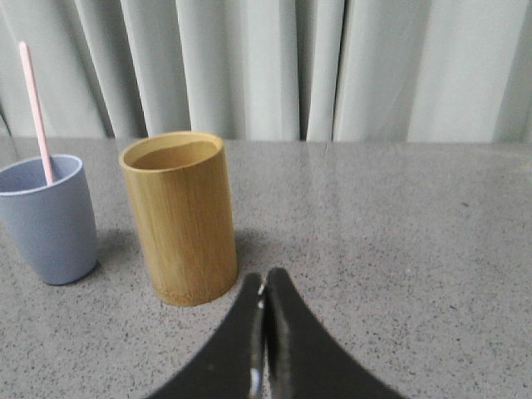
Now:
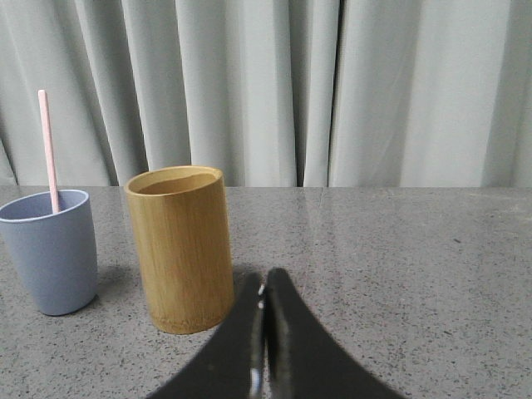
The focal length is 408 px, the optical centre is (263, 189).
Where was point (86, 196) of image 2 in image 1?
[79, 164]
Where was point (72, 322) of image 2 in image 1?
[74, 292]
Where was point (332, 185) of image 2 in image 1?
[336, 139]
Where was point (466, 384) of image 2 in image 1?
[471, 364]
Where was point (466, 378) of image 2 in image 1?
[471, 357]
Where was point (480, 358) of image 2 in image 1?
[486, 336]
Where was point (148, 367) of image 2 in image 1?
[152, 342]
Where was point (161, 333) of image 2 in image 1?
[164, 305]
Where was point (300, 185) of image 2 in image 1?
[303, 138]
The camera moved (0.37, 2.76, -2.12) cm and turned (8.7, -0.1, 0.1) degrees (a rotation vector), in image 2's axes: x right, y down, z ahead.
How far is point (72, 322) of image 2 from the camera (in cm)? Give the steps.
Same point in image 1: (74, 292)
Lens distortion: small
With the camera's turn undone = (74, 292) rotated by (-8.7, 0.1, -0.1) degrees = (65, 361)
Disparity in y = 361 - 322 = 39 px
Pixels from centre = 361 - 189 = 172 px
Depth = (focal length * move down - pixels from centre * move ahead) / disparity = (408 * 2.76 - 172 * (-2.12)) / 39 = (1126.08 - (-364.64)) / 39 = 1490.72 / 39 = 38.2 cm
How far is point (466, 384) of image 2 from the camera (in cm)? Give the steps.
Same point in image 1: (471, 364)
Lens distortion: small
With the camera's turn undone = (471, 364) rotated by (-8.7, 0.1, -0.1) degrees = (490, 443)
Disparity in y = 443 - 384 = 59 px
Pixels from centre = 443 - 189 = 254 px
Depth = (focal length * move down - pixels from centre * move ahead) / disparity = (408 * 2.76 - 254 * (-2.12)) / 59 = (1126.08 - (-538.48)) / 59 = 1664.56 / 59 = 28.2 cm
